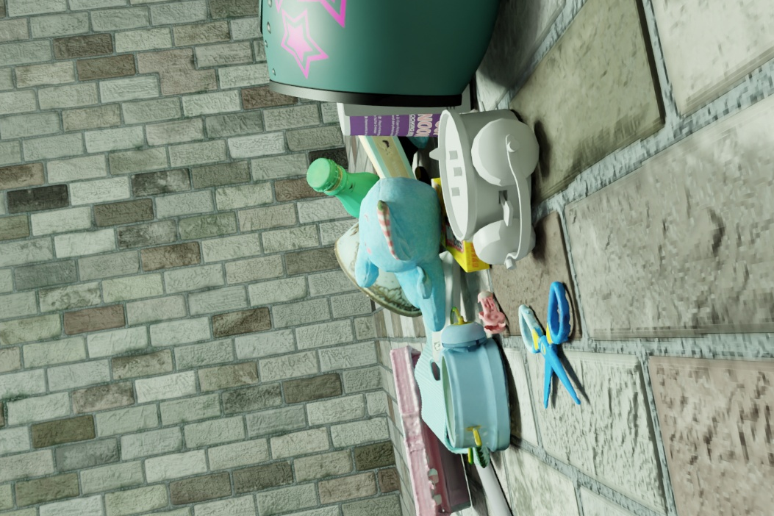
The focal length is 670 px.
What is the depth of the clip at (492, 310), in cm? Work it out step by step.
Edges: (482, 291), (499, 333)
Real size parallel to the image plane ≈ 4.6 cm
Size in the image = sqrt((499 - 482)^2 + (333 - 291)^2) = 45 px
Distance from the camera = focal length * real size / size in the image = 670 * 4.6 / 45 = 68.5 cm
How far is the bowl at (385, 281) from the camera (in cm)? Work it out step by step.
Edges: (347, 230), (412, 317)
Real size parallel to the image plane ≈ 14.9 cm
Size in the image = sqrt((412 - 347)^2 + (317 - 230)^2) = 109 px
Distance from the camera = focal length * real size / size in the image = 670 * 14.9 / 109 = 91.6 cm
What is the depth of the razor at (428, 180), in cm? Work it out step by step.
Edges: (415, 167), (442, 247)
Real size parallel to the image plane ≈ 11.4 cm
Size in the image = sqrt((442 - 415)^2 + (247 - 167)^2) = 84 px
Distance from the camera = focal length * real size / size in the image = 670 * 11.4 / 84 = 90.9 cm
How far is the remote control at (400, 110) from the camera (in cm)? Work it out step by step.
Edges: (344, 111), (472, 90)
Real size parallel to the image plane ≈ 12.6 cm
Size in the image = sqrt((472 - 344)^2 + (111 - 90)^2) = 130 px
Distance from the camera = focal length * real size / size in the image = 670 * 12.6 / 130 = 64.9 cm
